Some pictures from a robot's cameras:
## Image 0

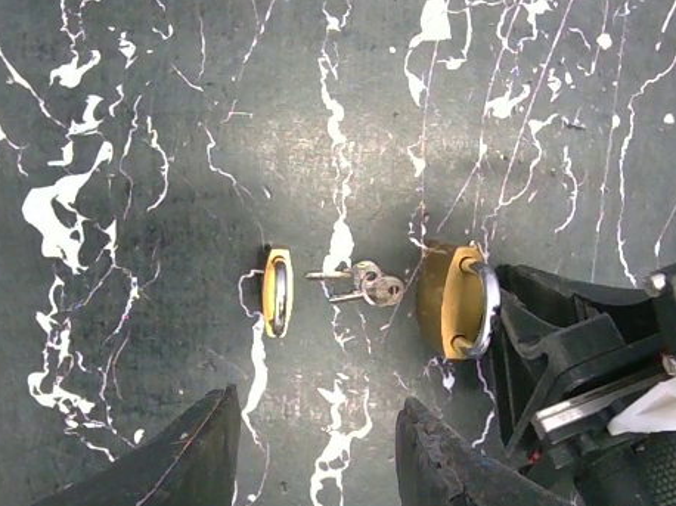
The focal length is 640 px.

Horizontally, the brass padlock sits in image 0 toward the right.
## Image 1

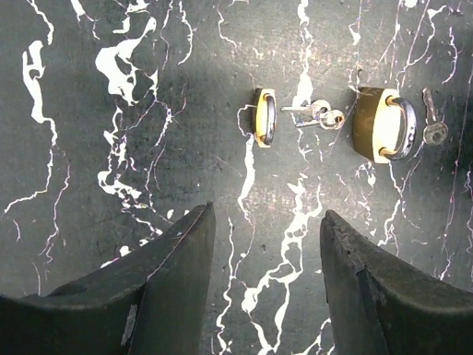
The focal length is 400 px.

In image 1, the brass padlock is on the right.
